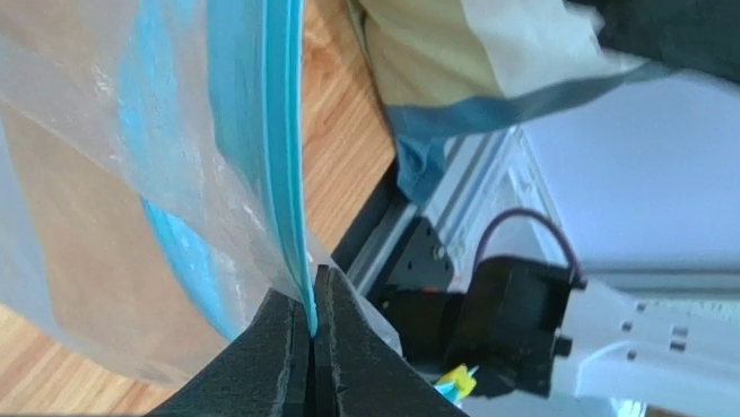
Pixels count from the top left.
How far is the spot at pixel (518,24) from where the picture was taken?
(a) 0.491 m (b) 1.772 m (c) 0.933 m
(a)
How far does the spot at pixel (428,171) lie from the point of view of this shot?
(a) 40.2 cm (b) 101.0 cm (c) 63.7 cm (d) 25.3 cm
(c)
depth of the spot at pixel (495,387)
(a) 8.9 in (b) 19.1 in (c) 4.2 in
(b)
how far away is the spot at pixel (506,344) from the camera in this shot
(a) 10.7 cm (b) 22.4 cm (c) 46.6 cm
(c)
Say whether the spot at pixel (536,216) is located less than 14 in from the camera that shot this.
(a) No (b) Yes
(a)
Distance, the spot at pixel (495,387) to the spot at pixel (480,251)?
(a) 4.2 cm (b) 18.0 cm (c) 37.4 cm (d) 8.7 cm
(b)
